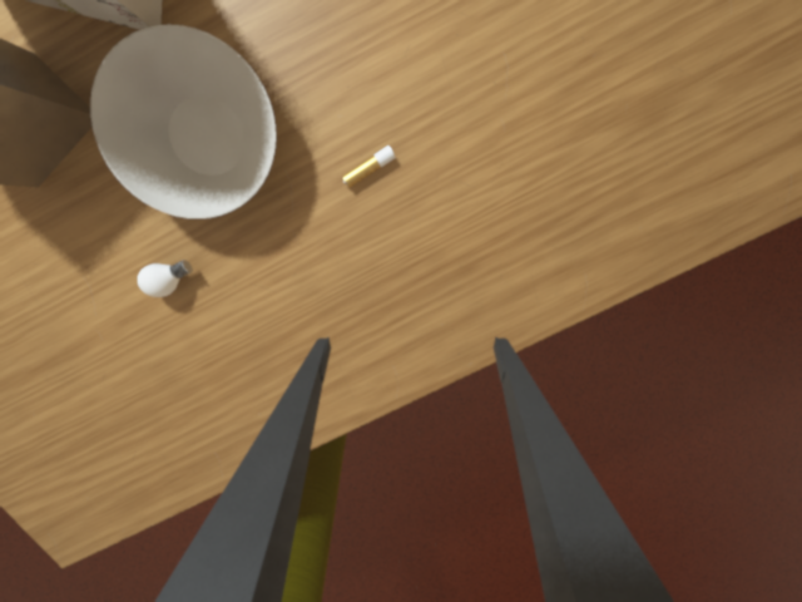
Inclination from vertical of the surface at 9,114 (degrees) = 0
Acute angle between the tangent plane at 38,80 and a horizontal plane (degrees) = 90
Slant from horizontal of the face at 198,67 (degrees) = 44
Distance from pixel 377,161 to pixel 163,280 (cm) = 19
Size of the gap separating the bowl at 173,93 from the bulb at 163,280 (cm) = 4
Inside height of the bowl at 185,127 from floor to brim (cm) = 3
